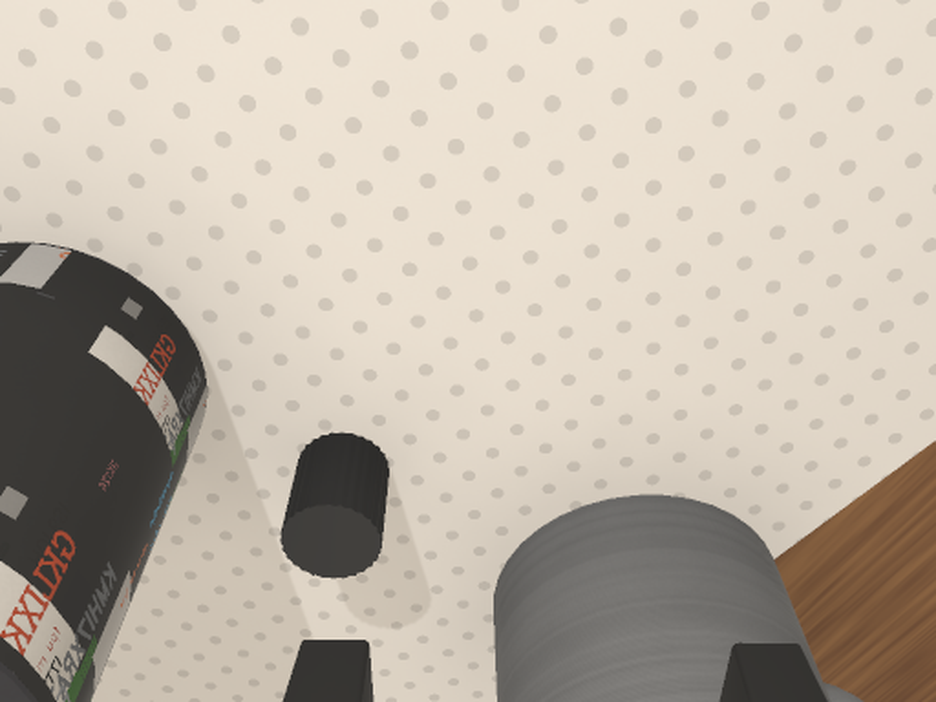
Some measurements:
> What is the current distance between the fingertips and the cap at (x=337, y=507)? Reply in plain English.
The cap at (x=337, y=507) is 11.3 cm away.
> What is the current distance between the fingertips and the surface at (x=181, y=13)? Reply in plain English.
The surface at (x=181, y=13) is 15.0 cm away.
> What is the current distance between the fingertips and the surface at (x=59, y=542)? Reply in plain English.
The surface at (x=59, y=542) is 9.0 cm away.
> What is the current distance between the fingertips and the surface at (x=712, y=95)? Reply in plain English.
The surface at (x=712, y=95) is 13.5 cm away.
